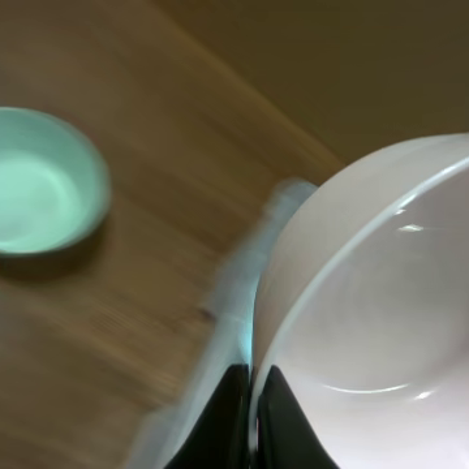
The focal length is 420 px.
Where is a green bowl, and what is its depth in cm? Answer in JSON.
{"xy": [9, 176], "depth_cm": 35.0}
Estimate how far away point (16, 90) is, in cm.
38.1
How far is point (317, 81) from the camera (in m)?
0.52
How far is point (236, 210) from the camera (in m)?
0.46
